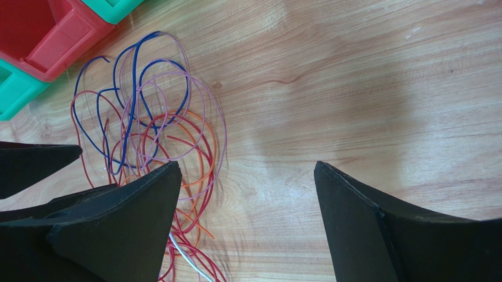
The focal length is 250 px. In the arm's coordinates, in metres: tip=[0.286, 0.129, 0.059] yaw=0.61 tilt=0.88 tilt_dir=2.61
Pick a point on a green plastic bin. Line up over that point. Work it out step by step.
Green plastic bin: at (117, 12)
Going straight down, the gripper lands at: (275, 156)
Error right in the image: about -0.120 m
Error up in the image: about 0.114 m
Image right, in the arm's axes = (cos(yaw), sin(yaw)) = (cos(0.61), sin(0.61)) = (0.820, 0.573)
Image up, in the arm's axes = (-sin(yaw), cos(yaw)) = (-0.573, 0.820)
Move = error right * image right + error up * image up = -0.120 * (0.820, 0.573) + 0.114 * (-0.573, 0.820) = (-0.164, 0.025) m
Goal = tip + move = (0.286, 0.129) + (-0.164, 0.025) = (0.122, 0.154) m
Length of the move = sqrt((-0.164)^2 + 0.025^2) = 0.166 m
Already lined up (within 0.02 m)? 0.166 >= 0.02, so no
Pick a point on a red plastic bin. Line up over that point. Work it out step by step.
Red plastic bin: at (63, 37)
Going straight down, the gripper lands at: (275, 156)
Error right in the image: about -0.186 m
Error up in the image: about 0.103 m
Image right, in the arm's axes = (cos(yaw), sin(yaw)) = (cos(0.61), sin(0.61)) = (0.820, 0.573)
Image up, in the arm's axes = (-sin(yaw), cos(yaw)) = (-0.573, 0.820)
Move = error right * image right + error up * image up = -0.186 * (0.820, 0.573) + 0.103 * (-0.573, 0.820) = (-0.212, -0.022) m
Goal = tip + move = (0.286, 0.129) + (-0.212, -0.022) = (0.074, 0.107) m
Length of the move = sqrt((-0.212)^2 + (-0.022)^2) = 0.213 m
Already lined up (within 0.02 m)? 0.213 >= 0.02, so no
